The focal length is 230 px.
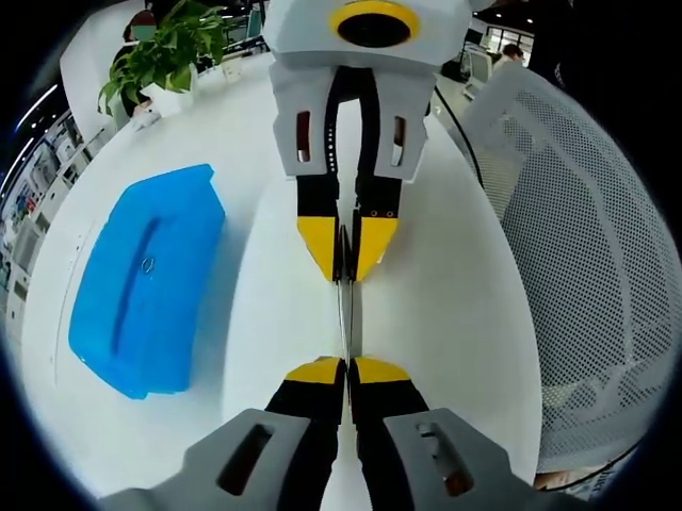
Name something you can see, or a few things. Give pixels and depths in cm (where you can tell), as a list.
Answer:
- container (144, 277)
- tweezers (346, 309): 14.0 cm
- mesh office chair (591, 267)

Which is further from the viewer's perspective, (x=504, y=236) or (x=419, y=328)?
(x=504, y=236)

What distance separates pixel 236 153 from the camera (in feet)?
0.768

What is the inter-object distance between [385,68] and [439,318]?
0.149 meters

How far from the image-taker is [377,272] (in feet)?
0.504

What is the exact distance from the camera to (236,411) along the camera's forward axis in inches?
3.97

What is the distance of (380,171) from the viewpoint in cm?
10.8

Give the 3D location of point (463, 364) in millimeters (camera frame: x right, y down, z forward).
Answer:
(75, 69, 119)

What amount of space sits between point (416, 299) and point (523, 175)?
20.9 cm

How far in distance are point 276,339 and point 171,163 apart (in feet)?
1.017

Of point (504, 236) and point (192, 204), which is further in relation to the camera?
point (504, 236)

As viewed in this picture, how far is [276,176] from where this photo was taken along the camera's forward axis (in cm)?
20.7

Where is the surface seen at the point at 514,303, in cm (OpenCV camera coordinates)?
(13.3, 3.7, 13.9)

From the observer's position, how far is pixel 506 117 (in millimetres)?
197

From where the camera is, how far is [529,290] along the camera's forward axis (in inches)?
6.52

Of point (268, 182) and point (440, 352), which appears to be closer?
point (440, 352)

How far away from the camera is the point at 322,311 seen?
0.138 m

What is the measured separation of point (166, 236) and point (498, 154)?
0.392 meters
